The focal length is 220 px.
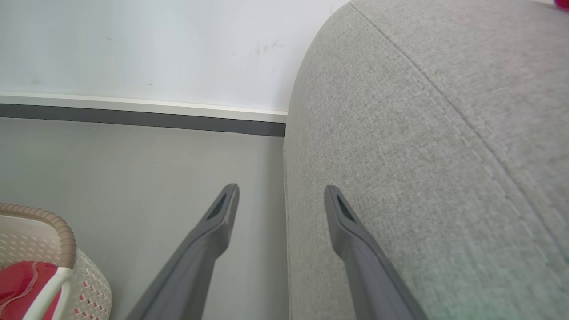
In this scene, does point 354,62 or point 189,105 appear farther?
point 189,105

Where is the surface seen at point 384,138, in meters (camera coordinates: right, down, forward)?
(0.050, -0.019, 0.106)

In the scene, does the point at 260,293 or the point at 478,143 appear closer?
the point at 478,143

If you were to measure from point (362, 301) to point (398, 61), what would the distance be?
0.415 ft

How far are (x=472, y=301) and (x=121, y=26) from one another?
55.6cm

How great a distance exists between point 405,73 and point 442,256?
9.4cm

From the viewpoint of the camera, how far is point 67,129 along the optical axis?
0.472 meters

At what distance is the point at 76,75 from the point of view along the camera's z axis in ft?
1.415

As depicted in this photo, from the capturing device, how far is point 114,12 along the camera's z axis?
35.1 centimetres

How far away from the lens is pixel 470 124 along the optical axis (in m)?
0.082

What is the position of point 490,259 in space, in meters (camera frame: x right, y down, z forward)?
(0.061, 0.025, 0.061)

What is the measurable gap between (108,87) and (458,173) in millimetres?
618

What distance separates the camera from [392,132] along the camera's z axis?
104 mm

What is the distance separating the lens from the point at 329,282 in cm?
11.8

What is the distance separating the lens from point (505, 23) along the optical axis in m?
0.114

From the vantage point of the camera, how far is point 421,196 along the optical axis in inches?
3.25

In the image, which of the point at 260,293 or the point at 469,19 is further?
the point at 260,293

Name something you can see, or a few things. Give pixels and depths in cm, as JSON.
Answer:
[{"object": "dark baseboard", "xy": [133, 118], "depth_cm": 49.9}, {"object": "grey seat", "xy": [422, 133], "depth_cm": 9.3}]
